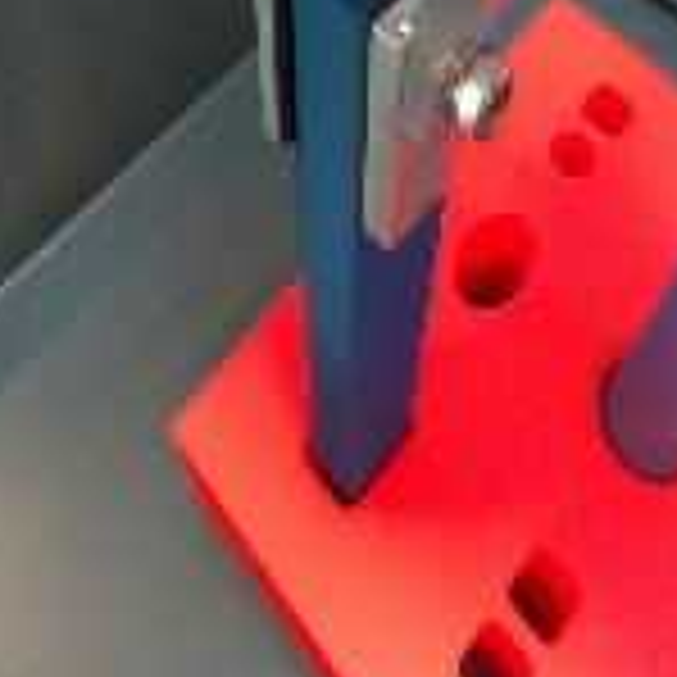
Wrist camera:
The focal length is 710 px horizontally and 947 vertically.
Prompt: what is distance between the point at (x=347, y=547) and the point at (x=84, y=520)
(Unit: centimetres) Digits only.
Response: 11.8

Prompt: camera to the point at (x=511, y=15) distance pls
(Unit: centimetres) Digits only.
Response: 38.5

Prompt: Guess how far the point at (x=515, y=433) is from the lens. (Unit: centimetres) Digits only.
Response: 24.7

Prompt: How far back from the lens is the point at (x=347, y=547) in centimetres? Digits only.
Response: 23.3

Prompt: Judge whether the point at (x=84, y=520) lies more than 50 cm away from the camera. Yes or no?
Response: no

